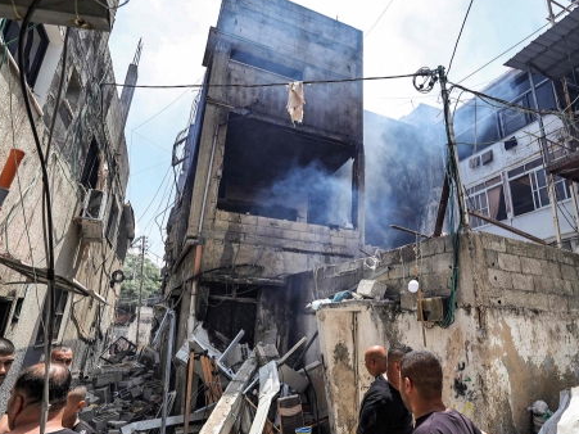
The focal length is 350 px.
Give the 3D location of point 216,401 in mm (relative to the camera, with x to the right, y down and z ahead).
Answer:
(-1487, 3891, 7551)

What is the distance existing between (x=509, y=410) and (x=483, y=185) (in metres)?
13.9

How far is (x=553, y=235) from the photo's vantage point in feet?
38.8

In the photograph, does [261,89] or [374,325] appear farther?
[261,89]

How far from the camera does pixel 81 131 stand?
28.1 ft

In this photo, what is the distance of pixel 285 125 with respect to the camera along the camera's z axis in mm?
12037

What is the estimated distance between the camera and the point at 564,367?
4.51m

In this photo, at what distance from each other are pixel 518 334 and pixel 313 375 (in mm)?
4522

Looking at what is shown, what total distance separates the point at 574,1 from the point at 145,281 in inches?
1398

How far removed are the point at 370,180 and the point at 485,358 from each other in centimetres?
1642

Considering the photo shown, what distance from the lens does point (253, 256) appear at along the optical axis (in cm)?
1041

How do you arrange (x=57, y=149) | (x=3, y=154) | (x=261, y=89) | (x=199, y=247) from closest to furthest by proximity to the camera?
(x=3, y=154) → (x=57, y=149) → (x=199, y=247) → (x=261, y=89)

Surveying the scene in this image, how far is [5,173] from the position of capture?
15.1ft

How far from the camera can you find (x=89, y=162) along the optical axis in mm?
10117

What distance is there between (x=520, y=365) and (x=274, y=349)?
514 centimetres

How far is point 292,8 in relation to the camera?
13584 millimetres

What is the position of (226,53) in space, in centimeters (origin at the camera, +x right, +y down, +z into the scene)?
(-197, -540, 1197)

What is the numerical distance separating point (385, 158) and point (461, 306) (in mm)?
17121

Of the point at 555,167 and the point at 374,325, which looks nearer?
the point at 374,325

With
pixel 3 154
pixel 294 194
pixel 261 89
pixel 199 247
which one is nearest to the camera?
pixel 3 154

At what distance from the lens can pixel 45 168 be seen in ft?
5.14

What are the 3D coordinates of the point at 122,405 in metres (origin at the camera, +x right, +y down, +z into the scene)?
(-4.59, 5.30, 10.42)

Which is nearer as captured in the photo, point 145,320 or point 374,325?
point 374,325
